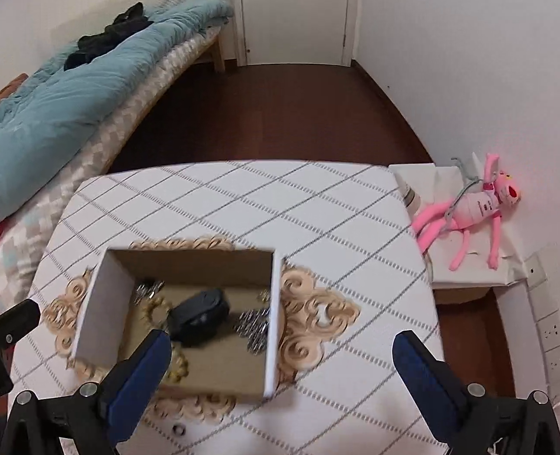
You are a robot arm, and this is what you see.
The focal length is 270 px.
- the point at (101, 314) depth (from camera): 20.9 centimetres
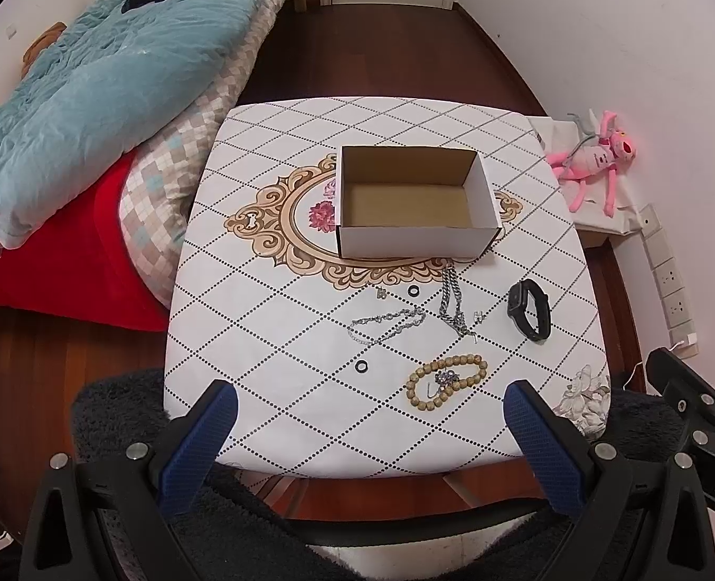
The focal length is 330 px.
- the point at (391, 290) depth (from camera): 37.0 centimetres
